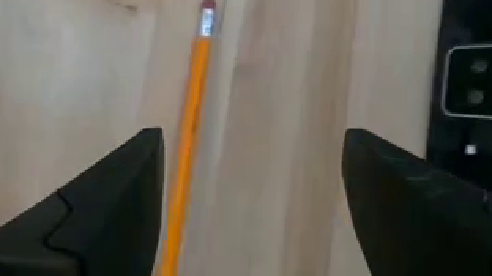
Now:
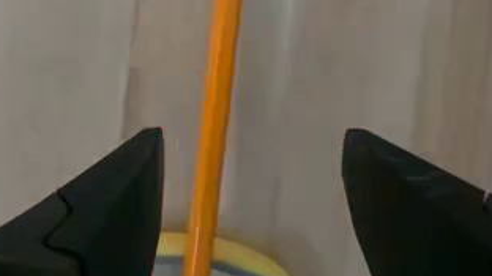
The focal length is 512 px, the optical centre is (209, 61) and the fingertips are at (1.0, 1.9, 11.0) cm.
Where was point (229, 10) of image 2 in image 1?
[189, 146]
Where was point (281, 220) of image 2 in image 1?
[210, 274]
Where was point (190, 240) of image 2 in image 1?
out of view
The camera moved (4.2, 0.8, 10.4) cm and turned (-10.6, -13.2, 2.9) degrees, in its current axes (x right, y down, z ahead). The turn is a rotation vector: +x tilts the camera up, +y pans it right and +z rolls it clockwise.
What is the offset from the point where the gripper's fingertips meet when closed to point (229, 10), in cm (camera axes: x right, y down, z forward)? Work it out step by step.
Match in image 1: (189, 146)
Lens distortion: small
Corrected for the turn = (189, 146) rotated by (10.6, 13.2, -2.9) degrees = (310, 49)
Parallax in x = 310 - 229 = 81 px
Pixels from centre = 310 - 209 = 101 px
Depth = (focal length * move right - pixels from centre * move ahead) / parallax = (512 * 4.2 - 101 * 10.4) / 81 = (2150.4 - 1050.4) / 81 = 1100 / 81 = 13.6 cm
Right of the camera = (x - centre x) * depth / focal length = (229 - 209) * 13.6 / 512 = 0.5 cm
Down from the camera = (y - centre y) * depth / focal length = (10 - 61) * 13.6 / 512 = -1.4 cm
Offset = (right, down, depth) - fingertips = (0.5, -1.4, 13.6) - (1.0, 1.9, 11.0) = (-0.5, -3.3, 2.6) cm
Between the fingers? no
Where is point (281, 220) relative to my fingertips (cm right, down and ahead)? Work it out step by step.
Match in image 1: (210, 274)
Lens distortion: small
Corrected for the turn = (210, 274) rotated by (10.6, 13.2, -2.9) degrees = (335, 171)
Parallax in x = 335 - 281 = 54 px
Pixels from centre = 335 - 209 = 126 px
Depth = (focal length * move right - pixels from centre * move ahead) / parallax = (512 * 4.2 - 126 * 10.4) / 54 = (2150.4 - 1310.4) / 54 = 840 / 54 = 15.6 cm
Right of the camera = (x - centre x) * depth / focal length = (281 - 209) * 15.6 / 512 = 2.2 cm
Down from the camera = (y - centre y) * depth / focal length = (220 - 61) * 15.6 / 512 = 4.8 cm
Offset = (right, down, depth) - fingertips = (2.2, 4.8, 15.6) - (1.0, 1.9, 11.0) = (1.2, 2.9, 4.6) cm
Between the fingers? no
